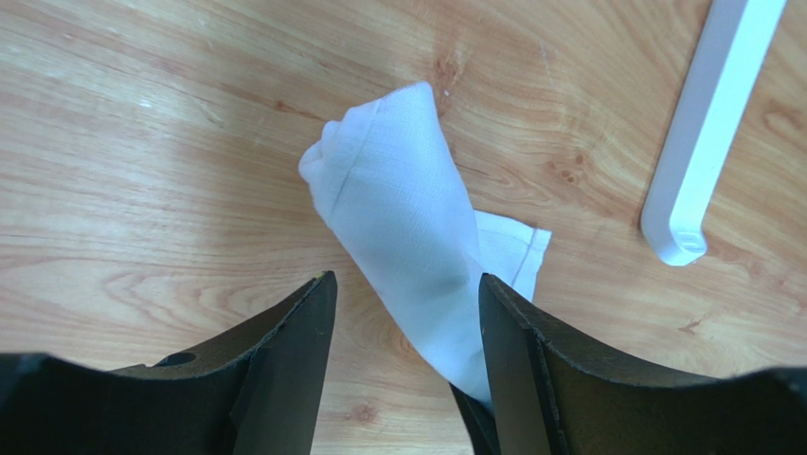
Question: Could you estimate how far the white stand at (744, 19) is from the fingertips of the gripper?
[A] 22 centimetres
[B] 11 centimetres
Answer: [A] 22 centimetres

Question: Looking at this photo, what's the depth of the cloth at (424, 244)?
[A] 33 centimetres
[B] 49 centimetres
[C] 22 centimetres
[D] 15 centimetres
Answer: [D] 15 centimetres

